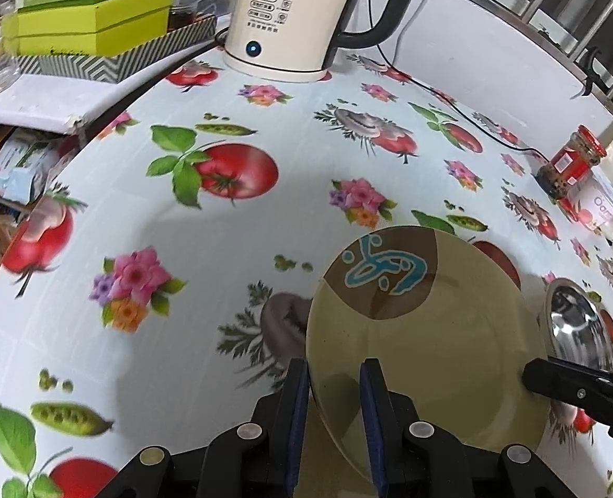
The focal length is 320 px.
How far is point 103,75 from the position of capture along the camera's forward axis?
286 mm

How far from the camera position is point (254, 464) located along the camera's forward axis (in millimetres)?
64

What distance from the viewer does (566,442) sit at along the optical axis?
17.1cm

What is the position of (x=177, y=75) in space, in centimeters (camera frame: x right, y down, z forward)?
(-15.2, -20.5, 31.4)

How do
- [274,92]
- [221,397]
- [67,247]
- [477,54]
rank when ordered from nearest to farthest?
[221,397]
[67,247]
[274,92]
[477,54]

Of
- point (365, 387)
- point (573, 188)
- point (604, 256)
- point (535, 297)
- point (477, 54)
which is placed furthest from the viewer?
point (477, 54)

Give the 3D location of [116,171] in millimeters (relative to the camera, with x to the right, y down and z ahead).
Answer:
(-148, -64, 215)

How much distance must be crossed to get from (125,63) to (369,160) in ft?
0.993

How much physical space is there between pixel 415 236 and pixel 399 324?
52 mm

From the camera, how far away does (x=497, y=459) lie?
5.9 centimetres

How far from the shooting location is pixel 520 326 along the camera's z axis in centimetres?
15.8

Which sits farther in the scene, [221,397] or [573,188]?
[573,188]

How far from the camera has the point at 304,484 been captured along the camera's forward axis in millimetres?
108

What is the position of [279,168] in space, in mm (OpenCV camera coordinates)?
(-23, -66, 257)

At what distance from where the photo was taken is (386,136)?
0.338m

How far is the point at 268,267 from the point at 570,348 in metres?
0.294

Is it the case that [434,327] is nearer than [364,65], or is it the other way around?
[434,327]

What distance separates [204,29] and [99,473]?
1.752 feet

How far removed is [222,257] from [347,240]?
0.293 ft

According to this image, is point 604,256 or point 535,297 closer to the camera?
point 535,297

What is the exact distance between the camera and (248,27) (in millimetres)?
308

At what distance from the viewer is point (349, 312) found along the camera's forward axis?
14.1 cm

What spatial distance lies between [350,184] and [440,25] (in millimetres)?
508
